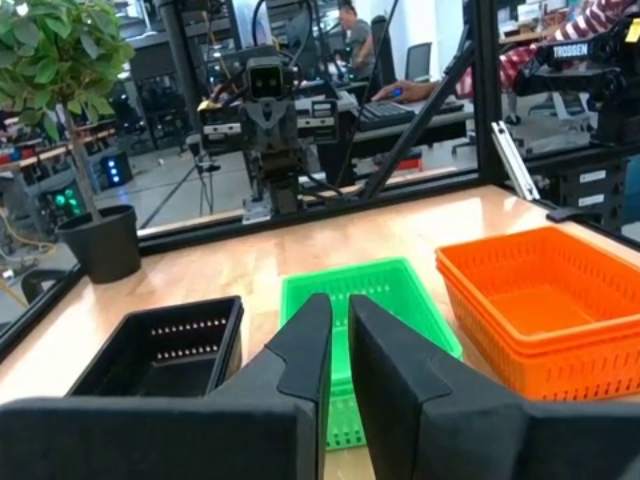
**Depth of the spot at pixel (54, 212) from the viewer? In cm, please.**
389.2 cm

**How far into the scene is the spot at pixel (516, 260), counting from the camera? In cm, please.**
41.5 cm

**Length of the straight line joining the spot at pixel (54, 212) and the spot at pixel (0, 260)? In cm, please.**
64.6 cm

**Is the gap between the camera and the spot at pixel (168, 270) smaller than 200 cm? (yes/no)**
Yes

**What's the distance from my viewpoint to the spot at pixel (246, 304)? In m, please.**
0.526 m

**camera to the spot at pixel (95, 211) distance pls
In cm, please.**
67.0 cm

